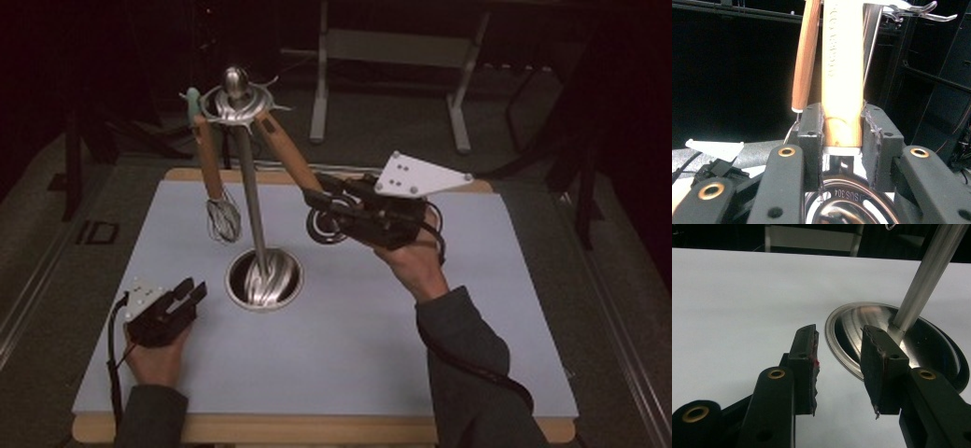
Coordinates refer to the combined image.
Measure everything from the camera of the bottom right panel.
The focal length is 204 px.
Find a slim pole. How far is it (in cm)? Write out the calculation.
Pixel: (926, 275)
Endpoints: (915, 274), (935, 285)
Apparent size = sqrt((935 - 915)^2 + (285 - 274)^2) = 23 px
Real size: about 1.9 cm
Distance = focal length * real size / apparent size = 204 * 1.9 / 23 = 16.9 cm
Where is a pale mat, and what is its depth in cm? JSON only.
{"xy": [715, 317], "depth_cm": 19.9}
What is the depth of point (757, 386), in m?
0.066
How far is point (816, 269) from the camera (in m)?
0.336
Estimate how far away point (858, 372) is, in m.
0.169
